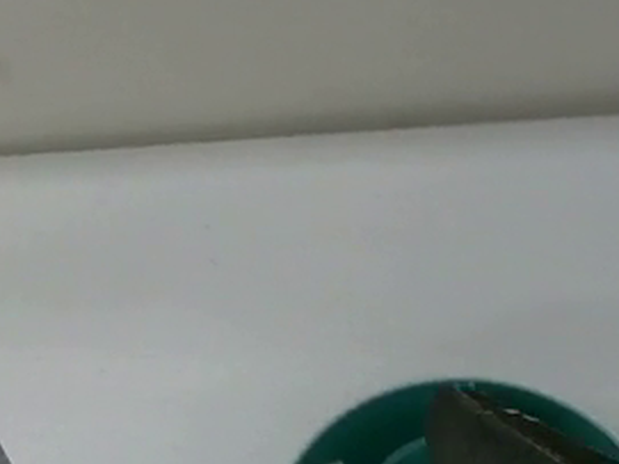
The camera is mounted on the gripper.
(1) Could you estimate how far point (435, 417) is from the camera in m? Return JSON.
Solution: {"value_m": 0.15}
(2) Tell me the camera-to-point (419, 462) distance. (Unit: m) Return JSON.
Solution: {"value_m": 0.36}
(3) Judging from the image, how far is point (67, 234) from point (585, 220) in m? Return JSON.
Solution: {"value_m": 0.35}
